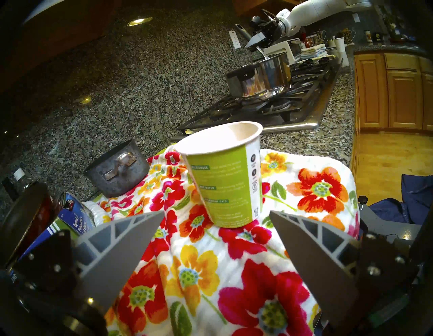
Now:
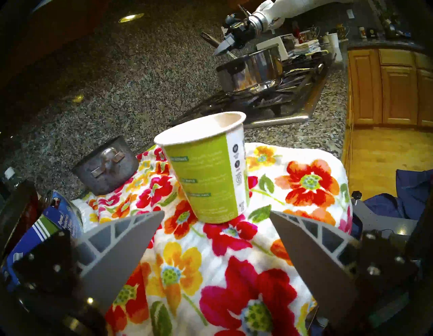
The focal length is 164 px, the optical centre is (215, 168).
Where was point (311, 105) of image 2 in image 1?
[320, 112]
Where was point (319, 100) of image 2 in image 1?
[327, 106]
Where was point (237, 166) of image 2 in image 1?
[253, 174]
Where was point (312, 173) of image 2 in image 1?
[322, 180]
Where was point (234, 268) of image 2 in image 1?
[250, 270]
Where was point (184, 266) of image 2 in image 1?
[201, 269]
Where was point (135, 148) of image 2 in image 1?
[145, 151]
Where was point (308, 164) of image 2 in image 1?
[318, 171]
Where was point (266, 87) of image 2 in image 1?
[275, 93]
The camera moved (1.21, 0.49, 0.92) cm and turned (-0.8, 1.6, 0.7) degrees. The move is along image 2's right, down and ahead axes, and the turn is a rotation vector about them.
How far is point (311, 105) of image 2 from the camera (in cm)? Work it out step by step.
Same point in image 1: (320, 112)
Lens distortion: too large to triangulate
Depth by eye ≈ 32.3 cm
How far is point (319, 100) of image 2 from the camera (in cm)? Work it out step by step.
Same point in image 1: (327, 106)
Lens distortion: too large to triangulate
Depth by eye ≈ 33.7 cm
